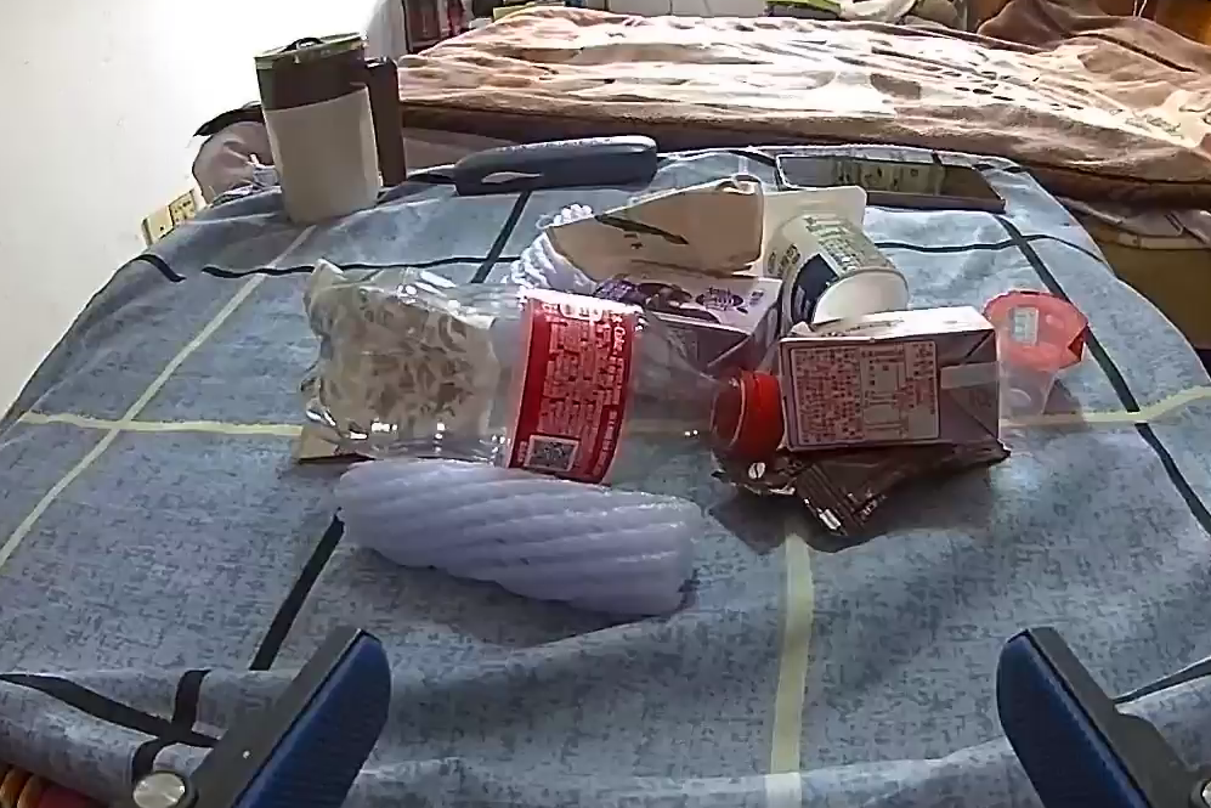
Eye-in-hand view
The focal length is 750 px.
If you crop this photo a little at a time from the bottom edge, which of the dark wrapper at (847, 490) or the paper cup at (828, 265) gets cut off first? the dark wrapper
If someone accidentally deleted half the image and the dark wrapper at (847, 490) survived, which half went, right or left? left
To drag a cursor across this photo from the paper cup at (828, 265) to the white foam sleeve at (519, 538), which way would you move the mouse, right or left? left
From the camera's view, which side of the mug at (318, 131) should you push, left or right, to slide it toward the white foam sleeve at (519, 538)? left
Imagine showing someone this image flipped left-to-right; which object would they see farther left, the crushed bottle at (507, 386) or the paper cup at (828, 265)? the paper cup
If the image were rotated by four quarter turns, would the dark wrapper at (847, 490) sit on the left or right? right
